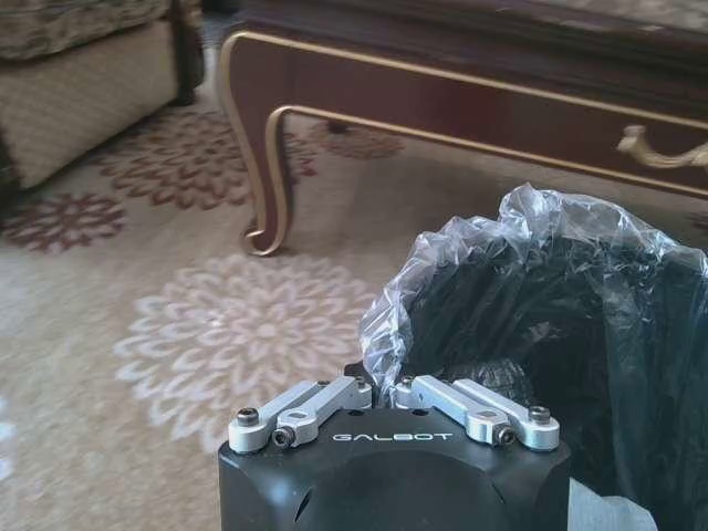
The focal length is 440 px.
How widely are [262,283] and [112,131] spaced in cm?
62.8

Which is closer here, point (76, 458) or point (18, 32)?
point (76, 458)

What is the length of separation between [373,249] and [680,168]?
0.554 meters

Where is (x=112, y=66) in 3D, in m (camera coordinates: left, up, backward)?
(0.573, 0.483, -1.020)

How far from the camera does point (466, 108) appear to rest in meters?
0.635

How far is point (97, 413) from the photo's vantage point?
584mm

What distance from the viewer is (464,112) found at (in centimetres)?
63.9

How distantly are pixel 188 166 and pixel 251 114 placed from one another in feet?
1.620

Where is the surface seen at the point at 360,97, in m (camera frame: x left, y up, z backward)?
(-0.007, 0.261, -0.654)

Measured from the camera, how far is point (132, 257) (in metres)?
0.833

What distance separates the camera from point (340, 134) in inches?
55.53

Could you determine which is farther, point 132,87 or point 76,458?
point 132,87

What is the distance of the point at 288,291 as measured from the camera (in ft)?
2.689

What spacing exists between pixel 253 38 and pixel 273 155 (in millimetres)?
183

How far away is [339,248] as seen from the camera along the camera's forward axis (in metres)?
0.941

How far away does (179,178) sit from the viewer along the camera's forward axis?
1070mm

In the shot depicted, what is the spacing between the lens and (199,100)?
57.57 inches

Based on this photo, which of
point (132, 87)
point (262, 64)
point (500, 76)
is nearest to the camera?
point (500, 76)

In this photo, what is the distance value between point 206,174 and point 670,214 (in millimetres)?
1353

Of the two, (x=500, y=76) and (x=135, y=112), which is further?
(x=135, y=112)

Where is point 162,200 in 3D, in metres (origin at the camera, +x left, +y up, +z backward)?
(0.440, 0.161, -0.989)

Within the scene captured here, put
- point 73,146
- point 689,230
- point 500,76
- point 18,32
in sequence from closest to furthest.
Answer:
point 500,76 < point 18,32 < point 73,146 < point 689,230

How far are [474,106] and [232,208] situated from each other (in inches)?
23.53
